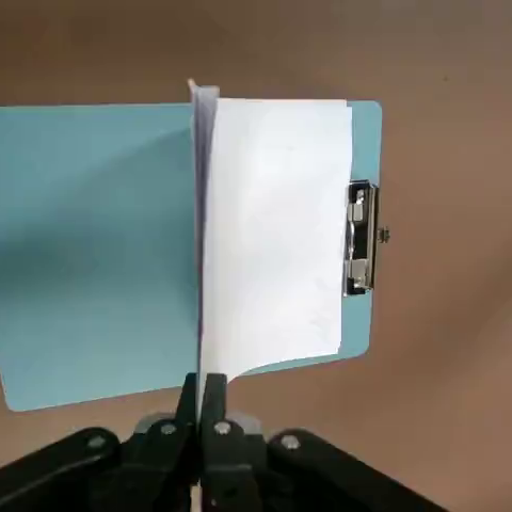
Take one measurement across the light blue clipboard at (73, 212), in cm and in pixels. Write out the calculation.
Real size ~ 22.3 cm
Opposite edges: (69, 106), (81, 401)
Apparent size = sqrt((81 - 69)**2 + (401 - 106)**2) = 295 px
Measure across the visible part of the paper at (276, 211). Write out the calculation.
Real size ~ 21.4 cm
Opposite edges: (270, 362), (282, 100)
Apparent size = sqrt((282 - 270)**2 + (362 - 100)**2) = 262 px
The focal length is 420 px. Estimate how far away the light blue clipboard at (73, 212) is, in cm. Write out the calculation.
Depth = focal length * real size / apparent size = 420 * 22.3 / 295 = 31.7 cm
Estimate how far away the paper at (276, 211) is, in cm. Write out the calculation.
Depth = focal length * real size / apparent size = 420 * 21.4 / 262 = 34.3 cm
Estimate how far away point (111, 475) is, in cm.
8.2
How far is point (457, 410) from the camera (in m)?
0.434
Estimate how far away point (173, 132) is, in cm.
29.7
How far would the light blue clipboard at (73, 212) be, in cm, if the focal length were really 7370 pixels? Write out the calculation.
Depth = focal length * real size / apparent size = 7370 * 22.3 / 295 = 557.1 cm
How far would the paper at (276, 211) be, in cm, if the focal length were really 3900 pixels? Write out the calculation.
Depth = focal length * real size / apparent size = 3900 * 21.4 / 262 = 318.5 cm
